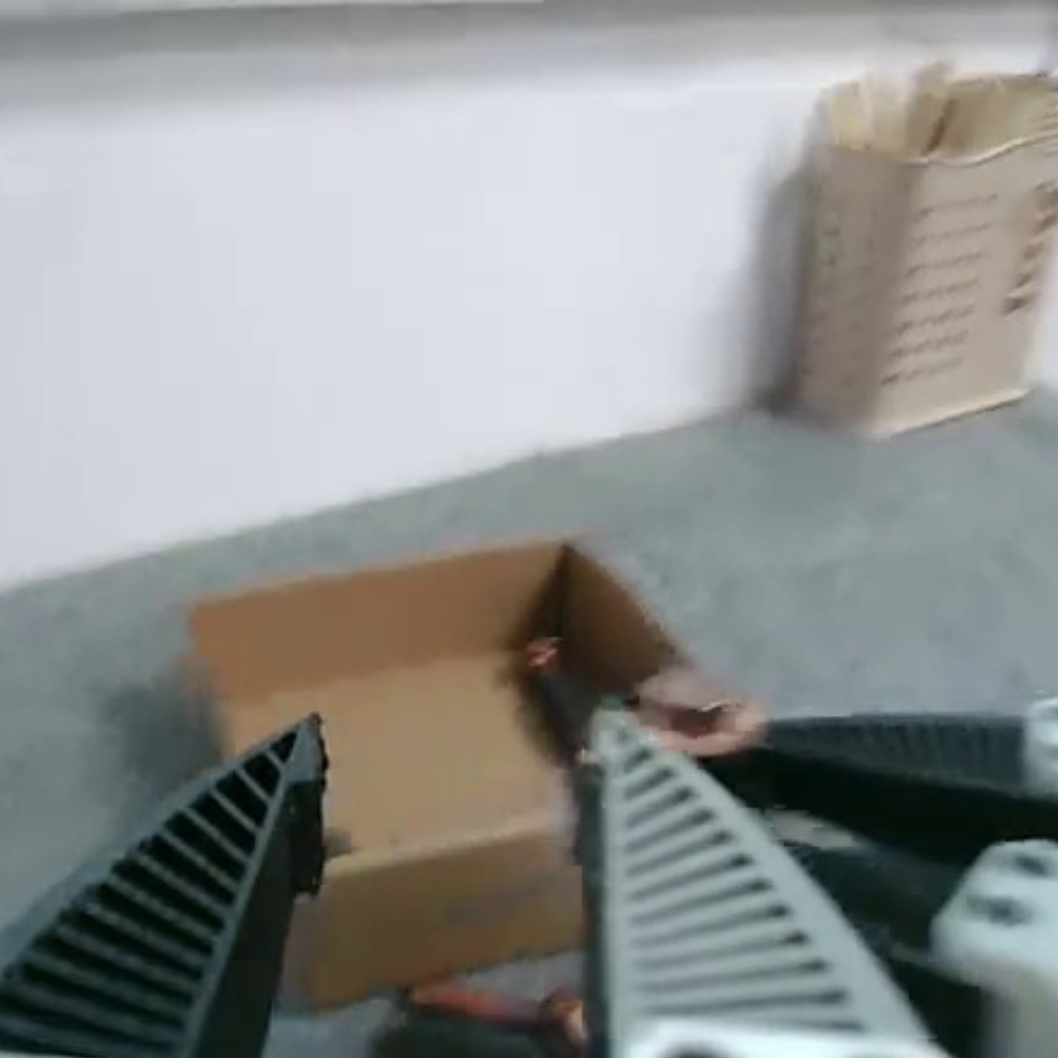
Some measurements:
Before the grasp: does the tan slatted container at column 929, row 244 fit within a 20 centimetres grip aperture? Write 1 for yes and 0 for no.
1
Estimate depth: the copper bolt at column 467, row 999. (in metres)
0.299 metres
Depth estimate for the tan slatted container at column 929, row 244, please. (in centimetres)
57.0 centimetres
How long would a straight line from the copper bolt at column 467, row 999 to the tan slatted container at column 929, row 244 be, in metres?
0.476 metres
